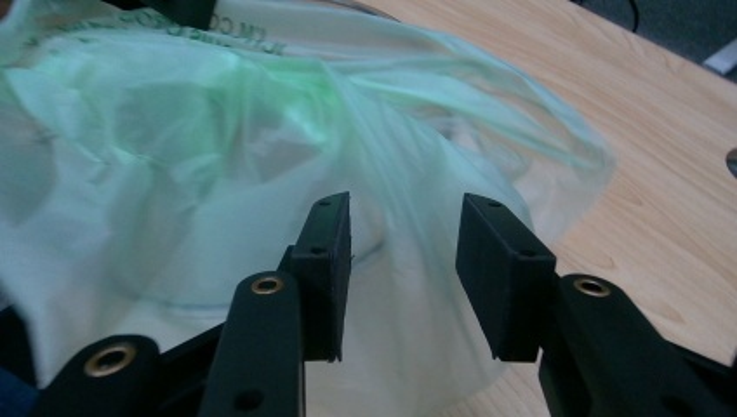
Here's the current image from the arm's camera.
Along the viewing direction, how far away is the point at 713,61?
=> Close to 1202 mm.
Is it more than 300 mm from the camera to the point at 470,393? Reply YES or NO.
=> NO
Relative to the point at 683,216, how far back does the point at 713,79 sit?
=> by 75 mm
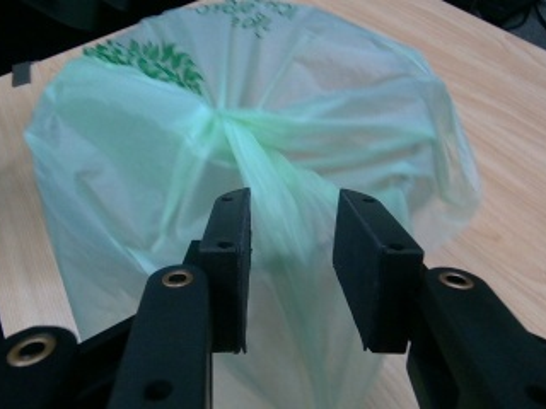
Along the viewing direction, how far away is the point at 435,374?
=> Close to 66 mm.
Is it more than 100 mm from the camera to the point at 505,302? Reply YES or NO.
=> YES
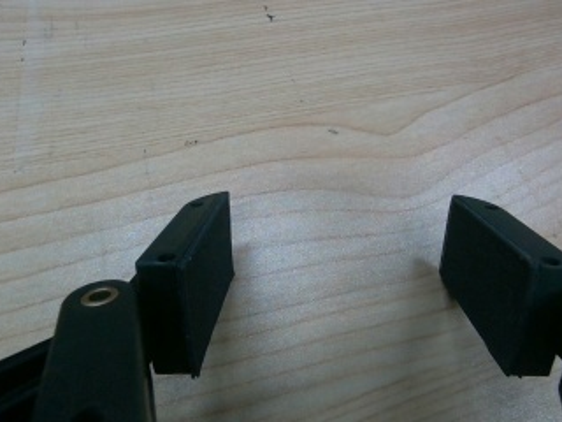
Along the viewing direction, how far away is the point at 397,37?
=> Close to 152 mm.
Is it more than 300 mm from the camera to the point at 287,76? Reply YES or NO.
=> NO
